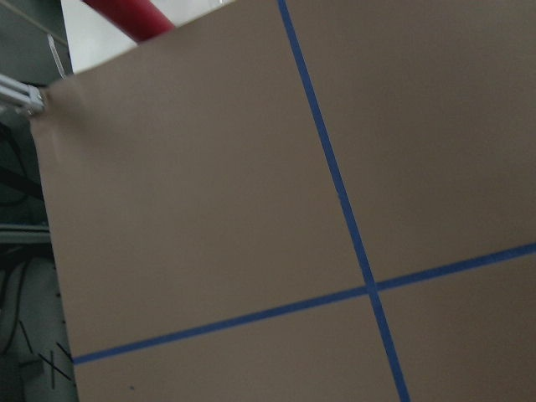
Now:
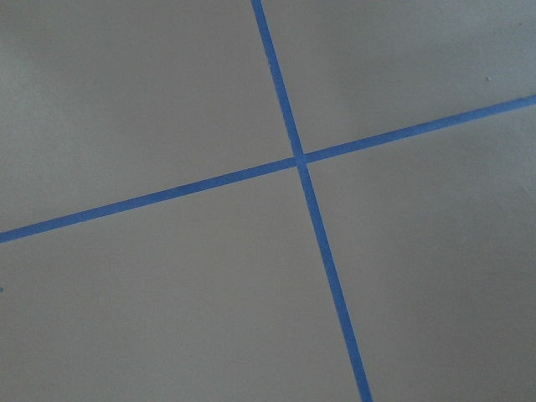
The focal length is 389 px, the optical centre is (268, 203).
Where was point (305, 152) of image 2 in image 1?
[376, 280]
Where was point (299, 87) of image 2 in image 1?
[368, 218]
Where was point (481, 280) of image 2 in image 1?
out of view
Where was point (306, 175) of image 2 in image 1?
[377, 302]
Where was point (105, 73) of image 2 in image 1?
[200, 209]
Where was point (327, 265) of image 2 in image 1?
[400, 389]
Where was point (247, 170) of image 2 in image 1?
[323, 296]
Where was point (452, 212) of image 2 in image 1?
[530, 344]
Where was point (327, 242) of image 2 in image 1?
[400, 367]
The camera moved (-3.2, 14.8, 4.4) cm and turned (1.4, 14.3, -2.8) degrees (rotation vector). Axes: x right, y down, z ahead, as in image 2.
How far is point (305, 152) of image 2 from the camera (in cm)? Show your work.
In image 1: (376, 280)
Lens distortion: small
With the camera's turn undone = (376, 280) rotated by (-1.4, -14.3, 2.8) degrees = (273, 290)
Parallax in y = 290 - 152 = 138 px
Pixels from centre = 290 - 203 = 87 px
Depth = (focal length · move down - pixels from centre · move ahead) / parallax = (389 · 14.8 - 87 · 4.4) / 138 = (5757.2 - 382.8) / 138 = 5374.4 / 138 = 38.9 cm
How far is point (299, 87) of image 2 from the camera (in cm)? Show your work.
In image 1: (368, 218)
Lens distortion: small
With the camera's turn undone = (368, 218) rotated by (-1.4, -14.3, 2.8) degrees = (268, 229)
Parallax in y = 229 - 87 = 142 px
Pixels from centre = 229 - 203 = 26 px
Depth = (focal length · move down - pixels from centre · move ahead) / parallax = (389 · 14.8 - 26 · 4.4) / 142 = (5757.2 - 114.4) / 142 = 5642.8 / 142 = 39.7 cm
